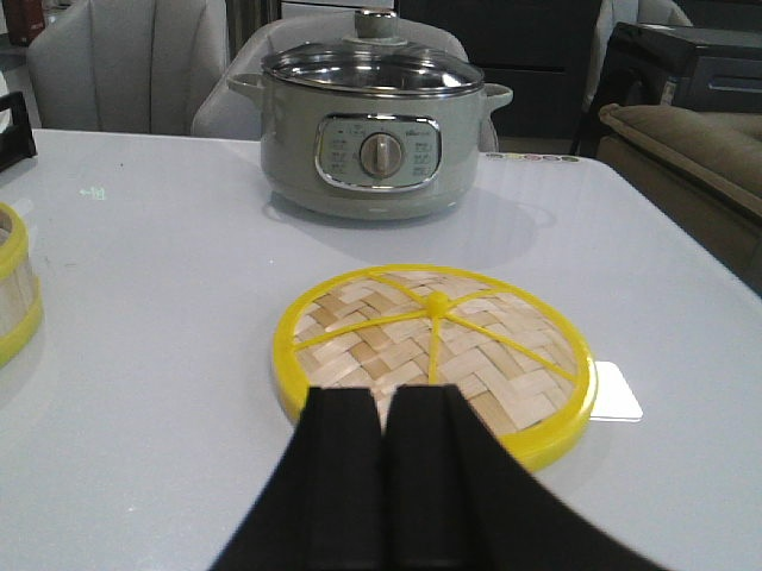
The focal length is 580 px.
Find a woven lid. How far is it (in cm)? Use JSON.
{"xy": [385, 327], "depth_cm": 38.3}
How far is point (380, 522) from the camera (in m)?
0.081
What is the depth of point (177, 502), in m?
0.297
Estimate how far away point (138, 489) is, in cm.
30.3
